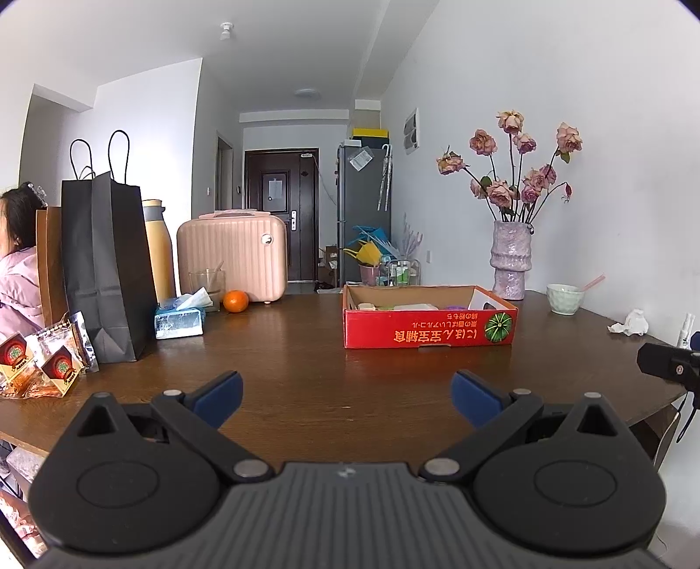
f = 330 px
The black bag near (105, 267) is how far from the camera? Give it in cm. Close to 42.6 cm.
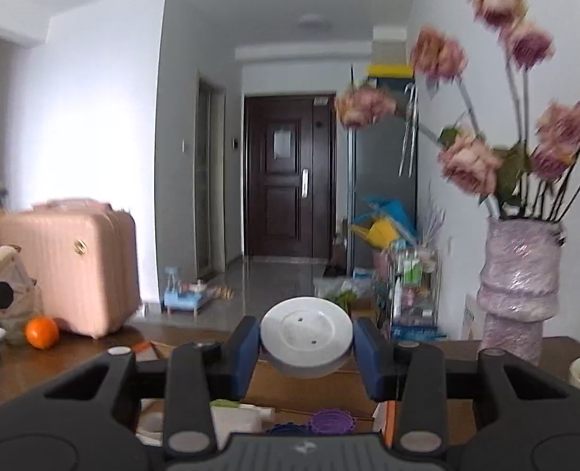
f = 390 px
The surface at (375, 374) is how far from the camera? Give it in cm. Close to 9.4 cm.
